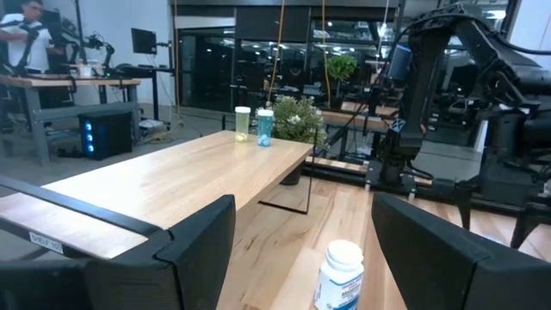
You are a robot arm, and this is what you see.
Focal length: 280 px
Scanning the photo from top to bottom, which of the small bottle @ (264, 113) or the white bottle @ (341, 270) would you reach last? the white bottle
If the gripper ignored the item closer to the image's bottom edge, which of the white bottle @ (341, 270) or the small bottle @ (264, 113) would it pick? the small bottle
